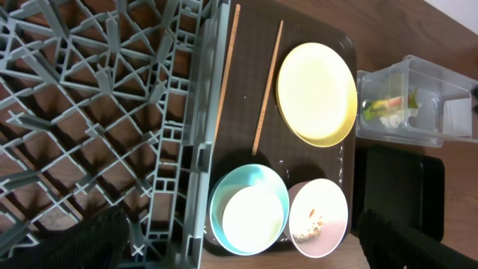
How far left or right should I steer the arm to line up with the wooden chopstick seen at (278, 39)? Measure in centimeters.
right 6.3
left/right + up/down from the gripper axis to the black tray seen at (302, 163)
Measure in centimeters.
right 10.8; down 15.8
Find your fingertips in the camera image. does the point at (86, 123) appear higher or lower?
higher
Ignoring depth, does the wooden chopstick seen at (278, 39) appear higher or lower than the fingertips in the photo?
higher
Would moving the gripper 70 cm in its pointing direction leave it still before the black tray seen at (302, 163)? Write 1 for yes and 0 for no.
0
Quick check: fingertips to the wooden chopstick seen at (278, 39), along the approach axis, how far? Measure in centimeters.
37.2
